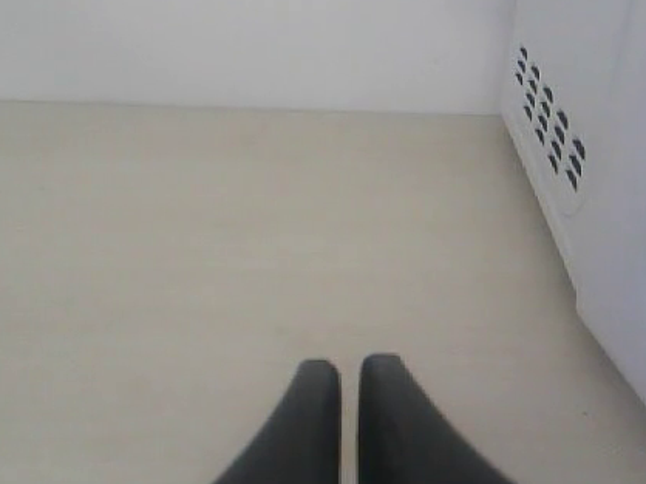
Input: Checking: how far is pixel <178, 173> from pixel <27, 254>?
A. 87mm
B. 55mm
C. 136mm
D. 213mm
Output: C
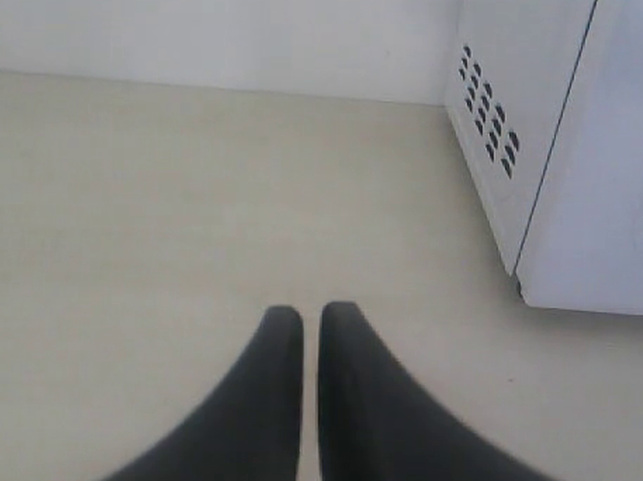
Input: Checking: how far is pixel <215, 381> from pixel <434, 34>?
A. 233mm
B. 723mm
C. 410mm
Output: C
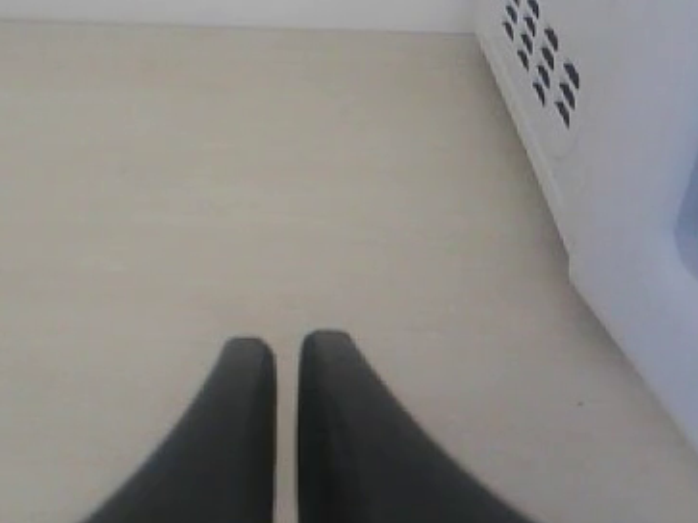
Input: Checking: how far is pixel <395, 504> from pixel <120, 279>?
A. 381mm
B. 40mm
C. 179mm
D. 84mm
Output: A
